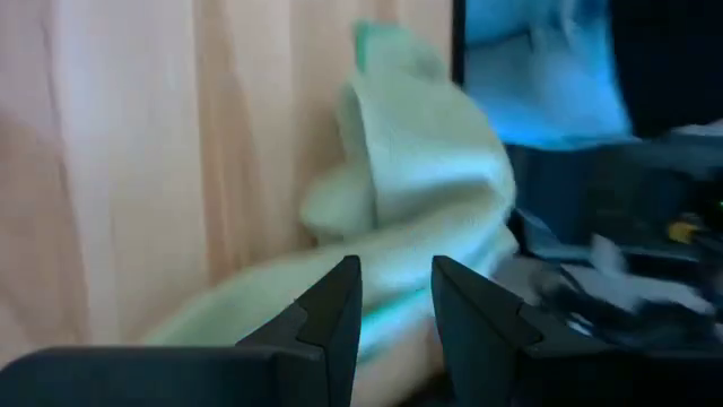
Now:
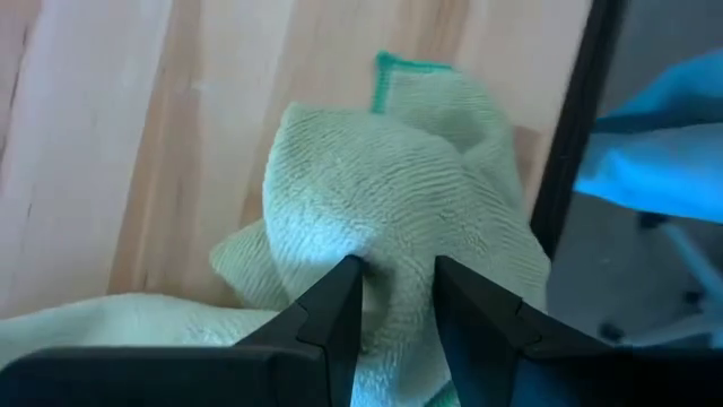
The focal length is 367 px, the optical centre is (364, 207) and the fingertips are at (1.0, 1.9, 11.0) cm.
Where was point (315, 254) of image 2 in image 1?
[432, 174]
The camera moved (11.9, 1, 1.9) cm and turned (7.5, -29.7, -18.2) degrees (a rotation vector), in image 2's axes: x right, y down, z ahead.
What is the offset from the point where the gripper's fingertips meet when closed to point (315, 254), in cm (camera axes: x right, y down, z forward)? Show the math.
In image 1: (432, 174)
Lens distortion: small
Without the rotation = (432, 174) rotated by (-7.5, 29.7, 18.2) degrees = (672, 286)
Shift in x = 672 - 315 = 357 px
Pixels from centre = 672 - 364 = 308 px
Depth = (focal length × move right - pixels from centre × move ahead) / shift = (367 × 11.9 - 308 × 1.9) / 357 = (4367.3 - 585.2) / 357 = 3782.1 / 357 = 10.6 cm
Right of the camera = (x - centre x) × depth / focal length = (315 - 364) × 10.6 / 367 = -1.4 cm
Down from the camera = (y - centre y) × depth / focal length = (254 - 207) × 10.6 / 367 = 1.4 cm
Offset = (right, down, depth) - fingertips = (-1.4, 1.4, 10.6) - (1.0, 1.9, 11.0) = (-2.4, -0.5, -0.4) cm
Between the fingers? maybe
